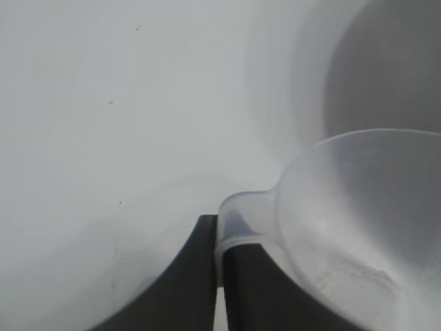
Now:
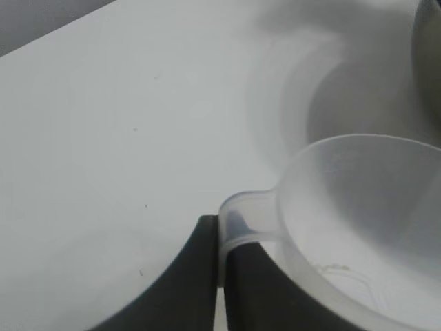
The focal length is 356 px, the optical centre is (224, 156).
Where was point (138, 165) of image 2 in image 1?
[113, 156]
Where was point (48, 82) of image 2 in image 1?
[10, 49]
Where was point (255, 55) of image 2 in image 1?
out of view
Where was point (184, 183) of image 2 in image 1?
[165, 180]
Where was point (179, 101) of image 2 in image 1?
[161, 67]
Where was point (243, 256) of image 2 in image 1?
on the gripper
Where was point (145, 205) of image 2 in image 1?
[121, 208]
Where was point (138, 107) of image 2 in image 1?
[112, 79]
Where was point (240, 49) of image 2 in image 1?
out of view
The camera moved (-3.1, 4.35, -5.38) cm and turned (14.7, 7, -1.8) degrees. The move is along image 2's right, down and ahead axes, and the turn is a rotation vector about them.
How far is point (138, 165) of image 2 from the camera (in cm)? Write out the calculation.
Match in image 1: (113, 156)
Lens distortion: small
With the camera's turn undone = (113, 156) rotated by (-14.7, -7, 1.8) degrees = (57, 247)
Shift in y = 247 - 165 = 82 px
Pixels from centre = 247 - 156 = 91 px
Depth = (focal length * move down - pixels from centre * move ahead) / shift = (356 * 4.35 - 91 * (-5.38)) / 82 = (1548.6 - (-489.58)) / 82 = 2038.18 / 82 = 24.9 cm
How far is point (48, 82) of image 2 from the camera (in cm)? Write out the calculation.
Match in image 1: (10, 49)
Lens distortion: small
With the camera's turn undone = (10, 49) rotated by (-14.7, -7, 1.8) degrees = (-40, 131)
Shift in x = -40 - 48 = -88 px
Pixels from centre = -40 - 224 = -264 px
Depth = (focal length * move right - pixels from centre * move ahead) / shift = (356 * (-3.1) - (-264) * (-5.38)) / (-88) = (-1103.6 - 1420.32) / (-88) = -2523.92 / (-88) = 28.7 cm
